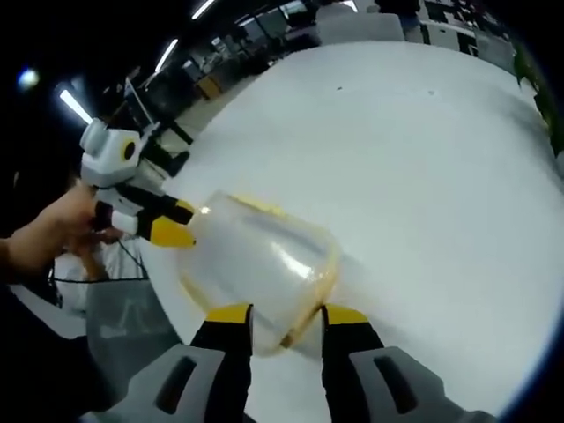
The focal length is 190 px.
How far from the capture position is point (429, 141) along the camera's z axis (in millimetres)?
194

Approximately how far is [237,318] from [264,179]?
246 millimetres

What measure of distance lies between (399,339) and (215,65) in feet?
17.959

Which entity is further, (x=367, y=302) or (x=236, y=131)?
(x=236, y=131)

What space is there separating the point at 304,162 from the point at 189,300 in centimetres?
28.9

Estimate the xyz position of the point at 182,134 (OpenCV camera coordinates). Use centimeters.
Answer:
(-48.7, -39.5, 73.7)

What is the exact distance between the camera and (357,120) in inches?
10.76

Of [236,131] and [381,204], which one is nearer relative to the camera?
[381,204]

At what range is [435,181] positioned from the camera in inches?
6.69

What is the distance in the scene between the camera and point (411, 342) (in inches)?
4.56

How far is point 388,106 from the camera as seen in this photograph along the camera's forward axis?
0.259m

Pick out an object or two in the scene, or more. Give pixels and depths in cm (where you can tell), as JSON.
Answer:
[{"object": "grey chair", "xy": [124, 321]}, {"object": "wide white tabletop", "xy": [423, 176], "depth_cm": 18.1}]

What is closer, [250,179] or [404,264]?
[404,264]

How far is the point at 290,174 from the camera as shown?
0.279 meters

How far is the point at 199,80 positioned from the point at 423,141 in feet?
16.725

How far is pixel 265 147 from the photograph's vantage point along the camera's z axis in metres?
0.345

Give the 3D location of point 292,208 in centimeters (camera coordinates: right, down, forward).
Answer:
(1.0, -1.1, 24.9)

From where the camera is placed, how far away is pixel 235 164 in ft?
1.200
